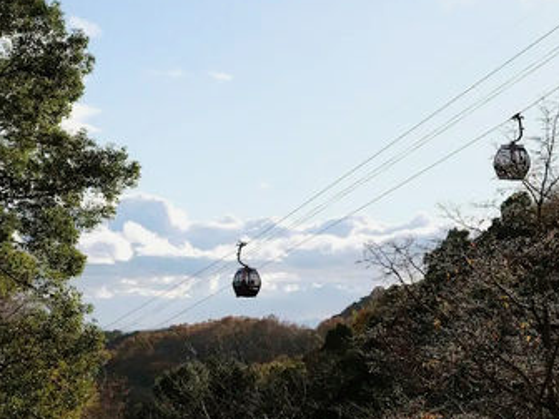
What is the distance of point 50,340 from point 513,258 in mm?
10433

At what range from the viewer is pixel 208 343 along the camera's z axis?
203ft

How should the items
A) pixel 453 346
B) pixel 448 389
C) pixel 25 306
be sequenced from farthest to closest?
pixel 25 306 > pixel 448 389 > pixel 453 346

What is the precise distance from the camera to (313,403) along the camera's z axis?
33.5m

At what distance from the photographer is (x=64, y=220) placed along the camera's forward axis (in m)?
22.1

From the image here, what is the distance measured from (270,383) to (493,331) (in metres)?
21.1

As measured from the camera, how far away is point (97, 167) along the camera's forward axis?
21.9 m

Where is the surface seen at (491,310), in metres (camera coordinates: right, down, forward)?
(3.67, 1.75, 16.78)

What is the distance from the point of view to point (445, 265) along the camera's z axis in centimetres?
1678

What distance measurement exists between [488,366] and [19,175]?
36.9 feet

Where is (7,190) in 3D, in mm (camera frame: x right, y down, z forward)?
(-6030, -422, 21328)

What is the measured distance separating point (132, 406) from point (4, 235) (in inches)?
1218

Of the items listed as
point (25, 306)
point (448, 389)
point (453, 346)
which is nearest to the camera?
point (453, 346)

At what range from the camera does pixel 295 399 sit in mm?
34834

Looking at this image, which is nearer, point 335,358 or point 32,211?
point 32,211

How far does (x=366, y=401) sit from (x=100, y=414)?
59.7 feet

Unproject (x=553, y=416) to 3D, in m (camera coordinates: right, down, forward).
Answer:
(4.78, 3.62, 16.82)

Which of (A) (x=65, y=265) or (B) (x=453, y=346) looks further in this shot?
(A) (x=65, y=265)

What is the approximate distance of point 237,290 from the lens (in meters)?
20.7

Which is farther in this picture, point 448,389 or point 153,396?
point 153,396

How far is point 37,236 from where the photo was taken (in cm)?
2205

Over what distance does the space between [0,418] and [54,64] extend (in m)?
8.05

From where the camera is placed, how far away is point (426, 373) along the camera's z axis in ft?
60.2
